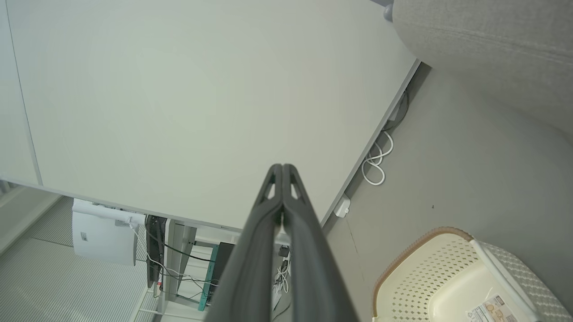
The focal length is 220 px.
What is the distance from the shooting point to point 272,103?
69.8 centimetres

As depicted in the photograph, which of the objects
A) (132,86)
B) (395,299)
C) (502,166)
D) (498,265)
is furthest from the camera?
(132,86)

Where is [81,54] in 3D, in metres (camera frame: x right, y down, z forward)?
(-0.575, -0.297, 0.588)

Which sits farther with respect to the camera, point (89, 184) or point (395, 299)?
point (89, 184)

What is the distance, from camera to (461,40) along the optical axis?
22.4 centimetres

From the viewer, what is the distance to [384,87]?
2.265 feet

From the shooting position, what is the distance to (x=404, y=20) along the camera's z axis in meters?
0.331

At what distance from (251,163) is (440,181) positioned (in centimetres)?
59.0

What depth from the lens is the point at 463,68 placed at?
253mm

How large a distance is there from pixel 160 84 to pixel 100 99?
0.204m

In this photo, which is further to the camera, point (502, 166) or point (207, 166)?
point (207, 166)

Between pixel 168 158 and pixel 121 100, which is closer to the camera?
pixel 121 100

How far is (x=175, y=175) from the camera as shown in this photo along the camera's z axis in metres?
0.823

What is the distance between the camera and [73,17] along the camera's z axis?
54.0cm

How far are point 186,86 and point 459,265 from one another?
0.815 meters

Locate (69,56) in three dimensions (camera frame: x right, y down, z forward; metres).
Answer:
(-0.612, -0.294, 0.587)

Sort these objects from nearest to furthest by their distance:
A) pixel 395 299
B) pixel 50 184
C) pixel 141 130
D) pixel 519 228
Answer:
pixel 519 228, pixel 395 299, pixel 141 130, pixel 50 184

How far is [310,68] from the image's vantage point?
25.48 inches

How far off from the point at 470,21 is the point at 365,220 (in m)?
0.725

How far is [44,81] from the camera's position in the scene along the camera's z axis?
0.616 m

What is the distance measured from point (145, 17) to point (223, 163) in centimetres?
48.1

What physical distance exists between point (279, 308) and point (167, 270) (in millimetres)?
726

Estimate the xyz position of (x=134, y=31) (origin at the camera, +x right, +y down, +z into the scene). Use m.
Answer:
(-0.402, -0.345, 0.570)
